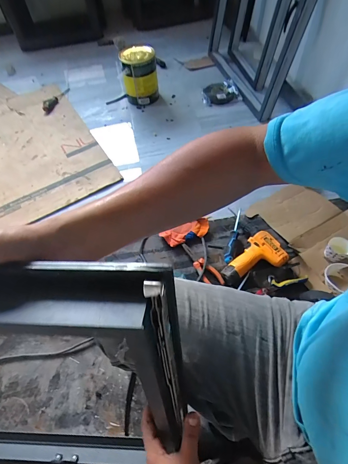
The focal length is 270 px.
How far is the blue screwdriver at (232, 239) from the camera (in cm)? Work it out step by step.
Edges: (240, 209), (225, 262)
Physical size across the line of sight ≈ 17.8 cm
Size in the image = √((240 - 225)² + (262 - 209)²) = 55 px
Distance = focal length · physical size / size in the image = 270 · 17.8 / 55 = 87.4 cm
